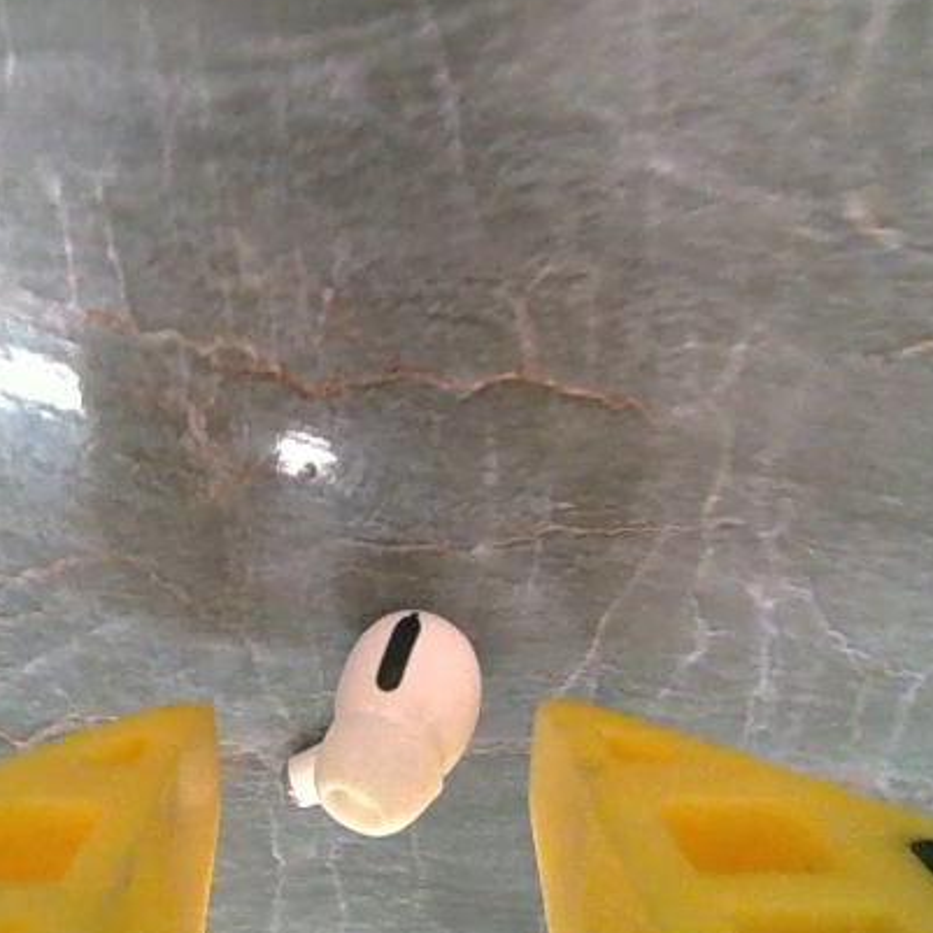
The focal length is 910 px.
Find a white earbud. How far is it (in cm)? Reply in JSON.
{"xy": [408, 720], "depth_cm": 9.0}
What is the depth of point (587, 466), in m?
0.093
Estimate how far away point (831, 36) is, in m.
0.073
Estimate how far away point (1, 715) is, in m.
0.110
